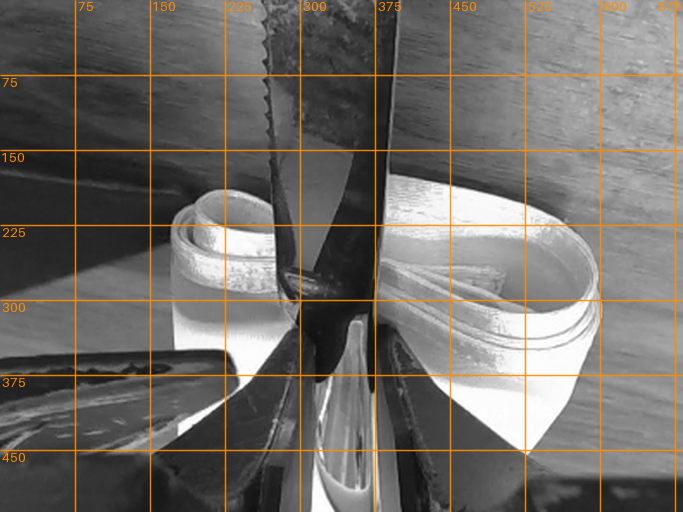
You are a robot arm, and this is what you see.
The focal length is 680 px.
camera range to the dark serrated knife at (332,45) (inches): 3.7
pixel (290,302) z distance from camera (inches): 5.1
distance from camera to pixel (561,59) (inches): 4.7
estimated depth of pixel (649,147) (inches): 5.0
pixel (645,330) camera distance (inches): 6.1
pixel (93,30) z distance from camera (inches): 5.1
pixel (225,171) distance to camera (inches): 5.7
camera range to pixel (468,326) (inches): 5.2
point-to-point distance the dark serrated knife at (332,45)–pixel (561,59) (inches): 1.9
